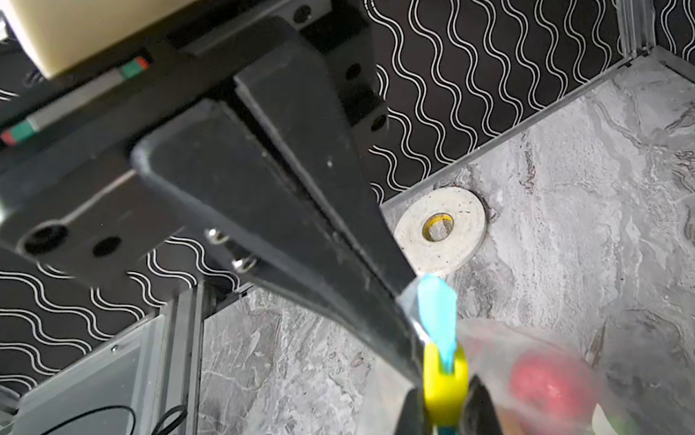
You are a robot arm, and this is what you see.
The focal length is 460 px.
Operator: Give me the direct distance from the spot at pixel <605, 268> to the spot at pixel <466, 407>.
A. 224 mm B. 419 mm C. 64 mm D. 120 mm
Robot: B
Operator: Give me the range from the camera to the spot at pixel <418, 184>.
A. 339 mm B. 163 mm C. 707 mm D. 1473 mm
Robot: C
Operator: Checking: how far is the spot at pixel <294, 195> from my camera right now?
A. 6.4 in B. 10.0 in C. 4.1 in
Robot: C
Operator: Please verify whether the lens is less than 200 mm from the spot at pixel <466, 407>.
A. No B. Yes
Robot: B
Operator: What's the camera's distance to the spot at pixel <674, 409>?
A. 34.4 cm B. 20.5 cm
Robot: A
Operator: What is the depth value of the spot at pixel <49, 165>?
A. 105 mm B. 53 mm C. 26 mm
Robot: A
